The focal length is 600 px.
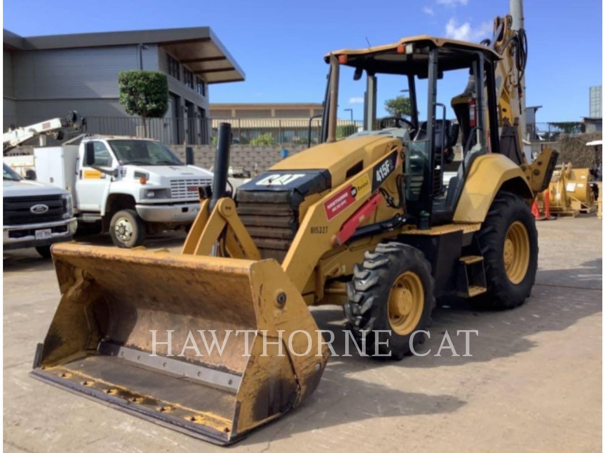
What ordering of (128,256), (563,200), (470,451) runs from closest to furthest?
(470,451) < (128,256) < (563,200)

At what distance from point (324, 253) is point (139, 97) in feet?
61.8

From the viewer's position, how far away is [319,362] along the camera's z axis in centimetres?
387

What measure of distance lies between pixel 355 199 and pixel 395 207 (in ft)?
2.38

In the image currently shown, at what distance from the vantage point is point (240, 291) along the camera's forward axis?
153 inches

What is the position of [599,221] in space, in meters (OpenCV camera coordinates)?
(8.00, -0.14, 16.08)

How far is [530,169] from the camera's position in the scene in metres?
7.79

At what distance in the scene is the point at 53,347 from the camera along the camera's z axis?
15.5 feet

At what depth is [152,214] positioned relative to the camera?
11398mm

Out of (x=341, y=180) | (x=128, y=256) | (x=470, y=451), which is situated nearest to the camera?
(x=470, y=451)

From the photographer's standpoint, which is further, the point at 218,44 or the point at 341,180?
the point at 218,44

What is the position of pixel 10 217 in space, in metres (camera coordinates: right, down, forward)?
(-4.79, -0.15, 9.81)

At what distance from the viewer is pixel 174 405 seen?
12.8 ft

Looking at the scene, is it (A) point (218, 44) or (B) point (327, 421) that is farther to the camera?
(A) point (218, 44)

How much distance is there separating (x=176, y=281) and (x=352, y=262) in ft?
5.50

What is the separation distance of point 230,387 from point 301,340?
656 mm

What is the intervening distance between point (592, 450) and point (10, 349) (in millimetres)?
4848

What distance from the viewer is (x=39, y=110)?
82.6 ft

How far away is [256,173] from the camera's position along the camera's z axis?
69.0ft

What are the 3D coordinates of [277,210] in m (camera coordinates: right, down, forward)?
(-0.21, -0.13, 4.96)

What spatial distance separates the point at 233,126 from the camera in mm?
30141

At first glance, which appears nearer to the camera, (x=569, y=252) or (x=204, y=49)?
(x=569, y=252)

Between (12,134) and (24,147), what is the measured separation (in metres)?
1.42
